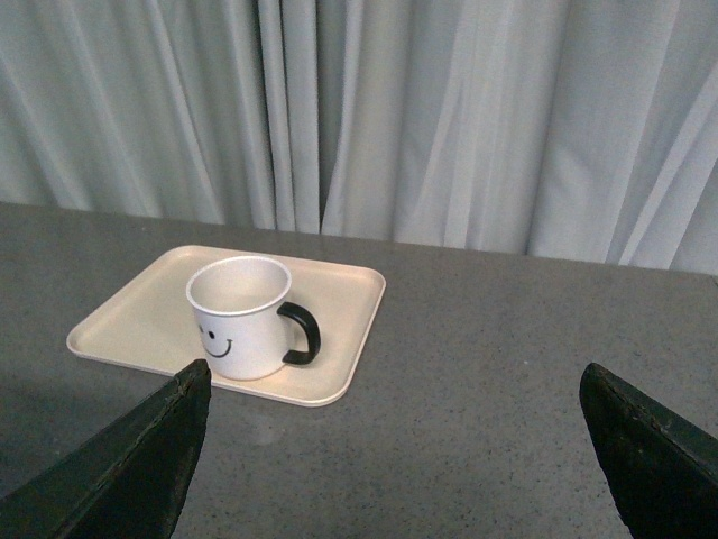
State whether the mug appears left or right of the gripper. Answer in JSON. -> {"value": "left"}
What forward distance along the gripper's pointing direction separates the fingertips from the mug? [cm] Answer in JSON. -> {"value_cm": 31.9}
